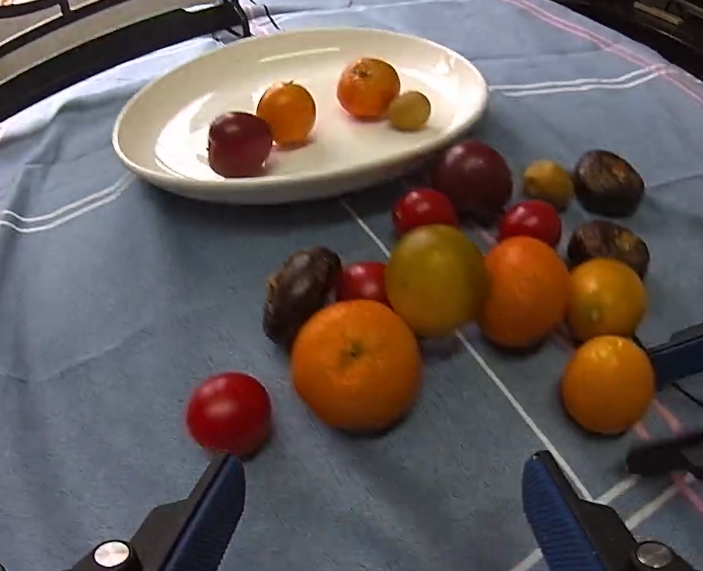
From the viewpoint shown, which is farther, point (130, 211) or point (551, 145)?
point (551, 145)

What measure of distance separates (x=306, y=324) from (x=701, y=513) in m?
0.163

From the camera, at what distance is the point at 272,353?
0.194m

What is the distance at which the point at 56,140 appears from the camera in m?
0.359

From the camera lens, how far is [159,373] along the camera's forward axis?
7.46 inches

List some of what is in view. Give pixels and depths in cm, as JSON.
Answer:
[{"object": "small orange", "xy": [607, 384], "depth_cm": 14.1}, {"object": "white plate", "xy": [452, 61], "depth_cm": 33.4}, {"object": "black stand", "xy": [107, 53], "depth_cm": 41.4}, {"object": "dark red plum", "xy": [238, 144], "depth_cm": 25.3}, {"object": "red tomato", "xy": [228, 412], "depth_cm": 15.2}, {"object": "small yellow fruit", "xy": [409, 109], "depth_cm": 28.3}]

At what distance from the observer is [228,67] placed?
14.81 inches

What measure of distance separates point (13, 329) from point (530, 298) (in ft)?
0.828

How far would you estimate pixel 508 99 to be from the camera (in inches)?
13.76

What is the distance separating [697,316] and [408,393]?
0.522 feet

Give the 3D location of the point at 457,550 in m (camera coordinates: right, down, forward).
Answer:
(0.033, 0.084, 0.132)

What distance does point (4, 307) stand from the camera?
22.0cm

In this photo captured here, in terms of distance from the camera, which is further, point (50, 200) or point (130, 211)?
point (50, 200)

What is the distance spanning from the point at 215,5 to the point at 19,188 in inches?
11.55

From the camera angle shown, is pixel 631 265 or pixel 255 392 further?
pixel 631 265

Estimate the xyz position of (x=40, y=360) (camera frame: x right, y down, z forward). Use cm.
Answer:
(-15.2, 3.2, 19.5)

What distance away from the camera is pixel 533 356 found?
18.3cm

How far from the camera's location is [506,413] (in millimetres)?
166
